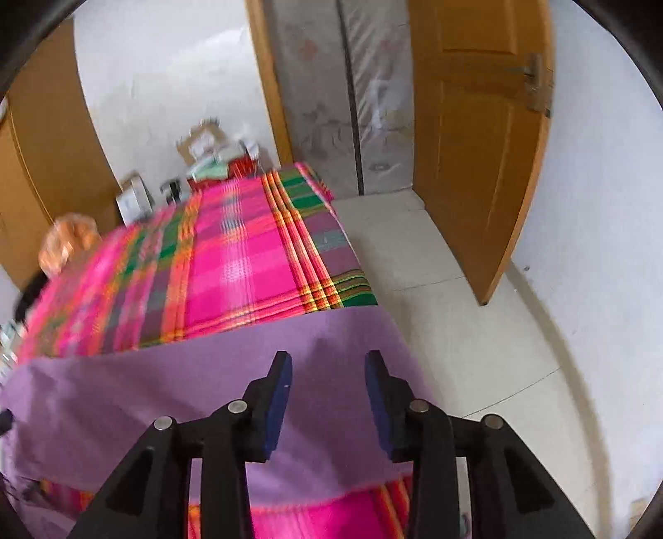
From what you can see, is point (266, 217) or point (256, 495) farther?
point (266, 217)

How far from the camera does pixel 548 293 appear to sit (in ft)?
2.563

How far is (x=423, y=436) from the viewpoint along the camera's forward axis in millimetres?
61

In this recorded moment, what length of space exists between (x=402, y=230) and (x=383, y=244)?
6.63 inches

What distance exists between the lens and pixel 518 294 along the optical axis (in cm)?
96.9

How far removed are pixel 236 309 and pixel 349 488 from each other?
0.168m

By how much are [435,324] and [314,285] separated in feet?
2.874

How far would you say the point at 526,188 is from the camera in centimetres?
54.1

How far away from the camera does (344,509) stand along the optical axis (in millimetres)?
105

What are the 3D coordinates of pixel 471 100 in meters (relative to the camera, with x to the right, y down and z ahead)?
(0.538, -0.723, 0.640)

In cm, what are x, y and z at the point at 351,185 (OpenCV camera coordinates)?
(14.8, -70.2, 157.3)

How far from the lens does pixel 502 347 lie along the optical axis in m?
0.834

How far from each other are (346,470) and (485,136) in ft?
3.332

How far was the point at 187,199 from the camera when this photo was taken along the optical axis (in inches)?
16.25

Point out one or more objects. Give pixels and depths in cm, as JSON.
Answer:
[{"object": "door", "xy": [477, 125], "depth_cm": 67.9}, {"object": "cloth", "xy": [166, 394], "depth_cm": 15.9}]

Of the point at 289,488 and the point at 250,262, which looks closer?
the point at 289,488

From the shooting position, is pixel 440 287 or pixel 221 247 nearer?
pixel 221 247

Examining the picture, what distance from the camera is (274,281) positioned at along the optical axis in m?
0.232
